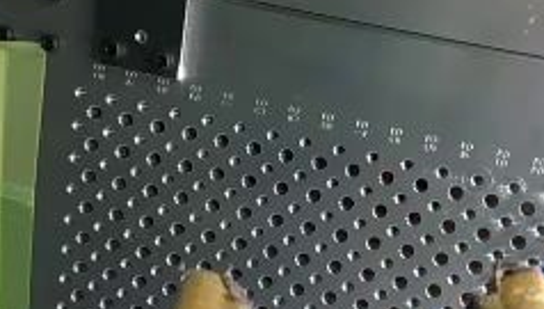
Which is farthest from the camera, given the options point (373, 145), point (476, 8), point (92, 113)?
point (92, 113)

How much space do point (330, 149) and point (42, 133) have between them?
7.06 inches

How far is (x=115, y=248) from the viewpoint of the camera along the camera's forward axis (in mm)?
446

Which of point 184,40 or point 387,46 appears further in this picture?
point 184,40

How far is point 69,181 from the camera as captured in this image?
0.444m

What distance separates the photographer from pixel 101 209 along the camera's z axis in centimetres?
44.1

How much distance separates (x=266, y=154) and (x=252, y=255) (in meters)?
0.063

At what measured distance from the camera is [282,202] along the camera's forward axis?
405 mm

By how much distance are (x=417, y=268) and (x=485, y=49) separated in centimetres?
13.0

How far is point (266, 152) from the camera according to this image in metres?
0.403

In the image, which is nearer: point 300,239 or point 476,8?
point 476,8

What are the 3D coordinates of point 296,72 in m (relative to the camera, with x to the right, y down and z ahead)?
(0.014, -0.046, 0.390)

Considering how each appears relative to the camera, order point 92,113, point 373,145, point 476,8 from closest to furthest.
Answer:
point 476,8
point 373,145
point 92,113

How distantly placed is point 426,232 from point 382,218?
0.026m

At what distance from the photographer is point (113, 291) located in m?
0.449

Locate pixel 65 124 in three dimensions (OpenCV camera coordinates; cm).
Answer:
(-12.4, -1.7, 43.8)

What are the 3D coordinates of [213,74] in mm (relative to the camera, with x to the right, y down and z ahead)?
(-33, -46, 405)

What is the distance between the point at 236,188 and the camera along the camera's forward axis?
41.3 cm

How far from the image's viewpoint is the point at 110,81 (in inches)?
16.67

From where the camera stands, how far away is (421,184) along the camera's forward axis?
38.5 centimetres

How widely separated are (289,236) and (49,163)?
15.6 cm

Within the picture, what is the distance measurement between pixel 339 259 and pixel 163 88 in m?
0.144
